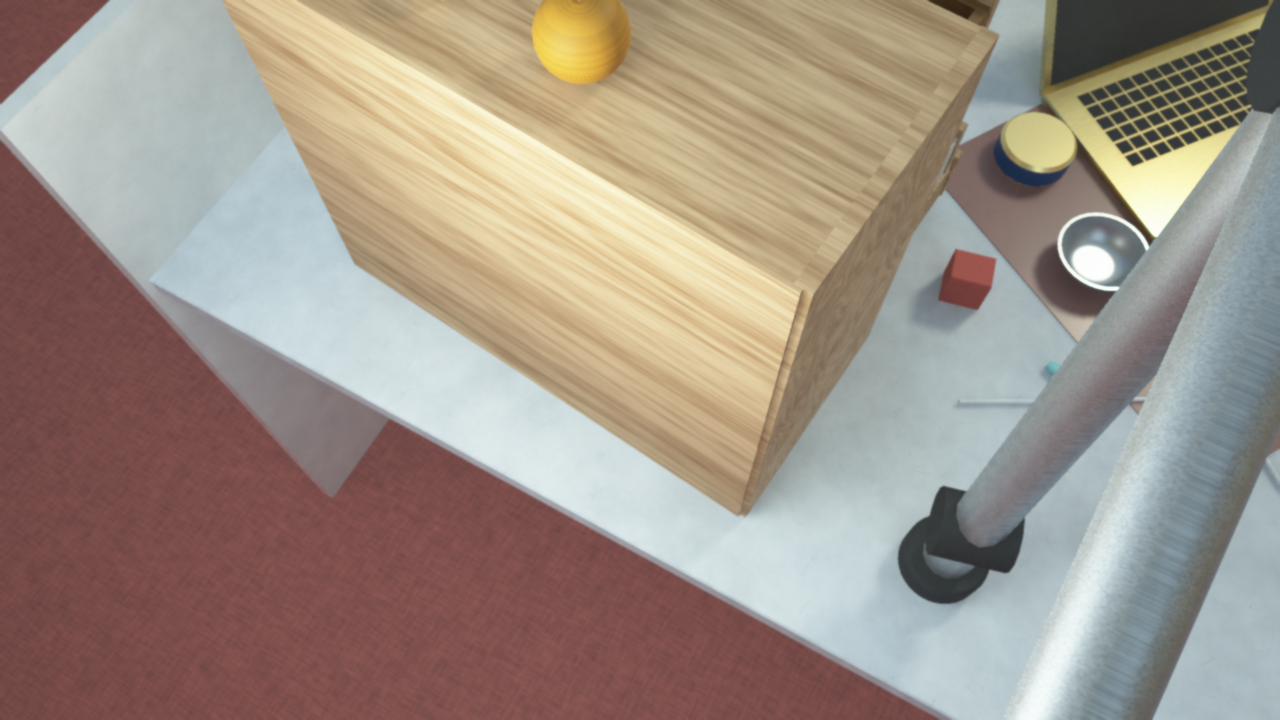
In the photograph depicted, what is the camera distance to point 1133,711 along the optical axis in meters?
0.365

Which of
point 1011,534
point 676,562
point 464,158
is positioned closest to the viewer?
point 464,158

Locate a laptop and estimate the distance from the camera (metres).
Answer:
(1149, 91), 1.193 metres

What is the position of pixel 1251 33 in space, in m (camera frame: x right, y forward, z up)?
(0.748, 1.232, 0.399)

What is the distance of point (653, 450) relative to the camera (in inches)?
38.74

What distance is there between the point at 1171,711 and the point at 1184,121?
0.671 meters

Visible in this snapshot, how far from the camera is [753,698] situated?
5.311 feet

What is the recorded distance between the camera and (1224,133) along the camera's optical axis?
1.167 m

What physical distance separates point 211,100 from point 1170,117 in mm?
1080

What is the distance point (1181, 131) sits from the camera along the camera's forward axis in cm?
116.8

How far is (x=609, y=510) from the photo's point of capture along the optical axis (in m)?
0.989

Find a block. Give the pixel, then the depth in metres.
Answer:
[967,279], 1.042 metres

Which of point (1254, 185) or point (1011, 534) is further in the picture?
point (1011, 534)

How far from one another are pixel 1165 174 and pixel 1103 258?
0.138 meters

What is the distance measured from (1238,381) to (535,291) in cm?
56.6

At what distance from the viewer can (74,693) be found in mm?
1628

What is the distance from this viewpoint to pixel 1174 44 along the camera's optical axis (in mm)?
1222

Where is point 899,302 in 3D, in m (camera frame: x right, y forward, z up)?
(0.280, 1.088, 0.062)

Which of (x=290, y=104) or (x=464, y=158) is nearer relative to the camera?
(x=464, y=158)
